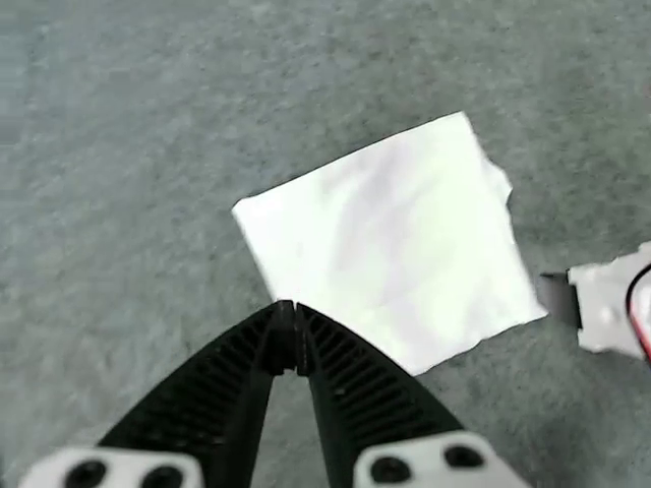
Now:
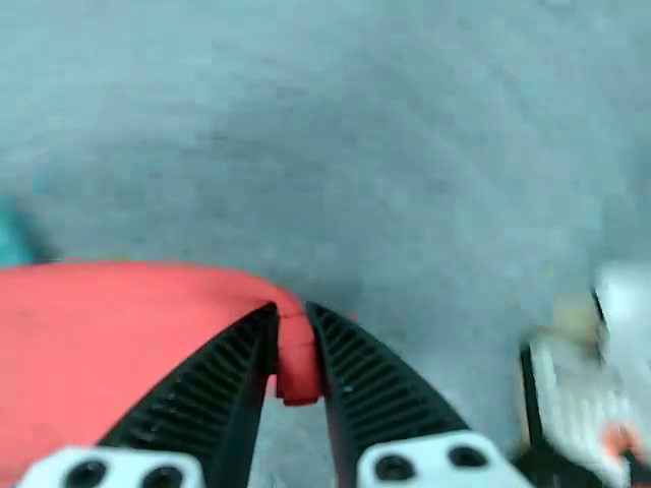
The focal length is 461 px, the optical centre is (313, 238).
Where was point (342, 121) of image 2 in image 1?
hidden
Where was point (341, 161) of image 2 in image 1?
hidden
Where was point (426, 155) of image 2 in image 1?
hidden
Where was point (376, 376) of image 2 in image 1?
on the gripper
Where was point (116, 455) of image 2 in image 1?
on the gripper
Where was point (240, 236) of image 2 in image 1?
hidden
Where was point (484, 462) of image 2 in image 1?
on the gripper
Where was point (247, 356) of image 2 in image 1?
on the gripper
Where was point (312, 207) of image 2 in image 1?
[288, 439]
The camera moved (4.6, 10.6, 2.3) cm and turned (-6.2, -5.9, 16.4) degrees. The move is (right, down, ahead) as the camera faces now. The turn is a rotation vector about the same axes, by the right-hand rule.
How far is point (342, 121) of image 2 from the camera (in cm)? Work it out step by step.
In image 1: hidden, so can't triangulate
Depth ≈ 27.7 cm
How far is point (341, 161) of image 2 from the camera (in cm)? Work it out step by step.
In image 1: hidden, so can't triangulate
Depth ≈ 27.5 cm
